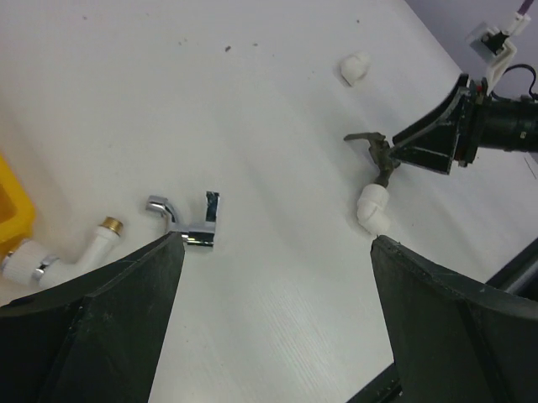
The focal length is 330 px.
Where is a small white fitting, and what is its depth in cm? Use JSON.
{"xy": [372, 201], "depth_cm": 44.5}
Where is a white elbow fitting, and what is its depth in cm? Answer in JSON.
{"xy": [30, 264], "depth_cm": 28.6}
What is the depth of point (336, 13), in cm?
65.9
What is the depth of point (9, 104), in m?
0.372
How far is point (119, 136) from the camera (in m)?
0.399
